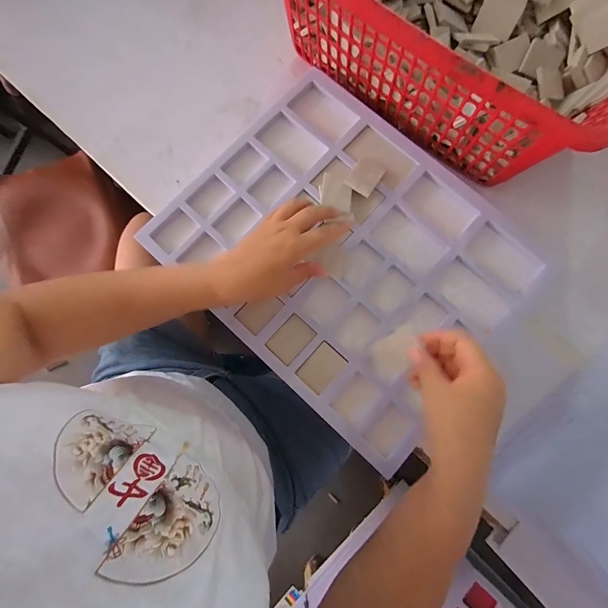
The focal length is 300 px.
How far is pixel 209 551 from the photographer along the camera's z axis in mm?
198

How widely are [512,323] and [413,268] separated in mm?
134

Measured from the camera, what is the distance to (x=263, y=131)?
427 millimetres

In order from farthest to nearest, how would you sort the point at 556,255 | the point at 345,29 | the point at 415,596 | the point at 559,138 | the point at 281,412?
the point at 281,412, the point at 556,255, the point at 345,29, the point at 559,138, the point at 415,596

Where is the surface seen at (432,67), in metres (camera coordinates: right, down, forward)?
(0.141, -0.261, 0.333)

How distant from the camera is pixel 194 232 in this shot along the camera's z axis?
0.392m

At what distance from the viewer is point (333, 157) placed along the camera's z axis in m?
0.409

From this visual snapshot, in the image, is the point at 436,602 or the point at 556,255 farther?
the point at 556,255

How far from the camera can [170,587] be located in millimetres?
173

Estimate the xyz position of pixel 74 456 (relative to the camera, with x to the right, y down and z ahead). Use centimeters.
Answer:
(-15.2, 10.1, 20.1)

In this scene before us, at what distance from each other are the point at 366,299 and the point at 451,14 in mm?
430

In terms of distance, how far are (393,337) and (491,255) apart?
0.169 meters

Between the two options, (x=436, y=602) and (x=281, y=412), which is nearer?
(x=436, y=602)

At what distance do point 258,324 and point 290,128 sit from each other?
28.5 cm

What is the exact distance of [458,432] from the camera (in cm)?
25.6

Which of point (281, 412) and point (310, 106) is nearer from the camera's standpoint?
point (310, 106)

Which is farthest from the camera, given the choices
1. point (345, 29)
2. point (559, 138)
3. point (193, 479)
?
point (345, 29)

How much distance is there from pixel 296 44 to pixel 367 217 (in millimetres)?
314

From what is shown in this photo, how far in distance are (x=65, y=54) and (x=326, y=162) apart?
919mm

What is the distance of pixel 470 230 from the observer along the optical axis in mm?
399

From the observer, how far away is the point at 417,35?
31.7 cm

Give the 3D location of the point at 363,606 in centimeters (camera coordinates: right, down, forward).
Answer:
(5.3, 27.2, 27.6)

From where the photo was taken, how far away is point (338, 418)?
35.2 centimetres
